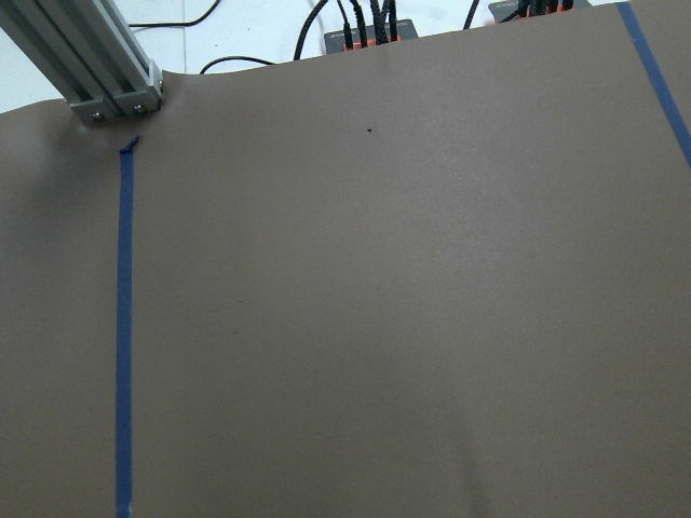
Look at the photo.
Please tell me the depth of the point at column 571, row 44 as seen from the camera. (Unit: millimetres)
387 millimeters.
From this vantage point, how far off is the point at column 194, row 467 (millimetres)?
296 millimeters.
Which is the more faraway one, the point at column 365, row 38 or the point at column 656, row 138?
The point at column 365, row 38.
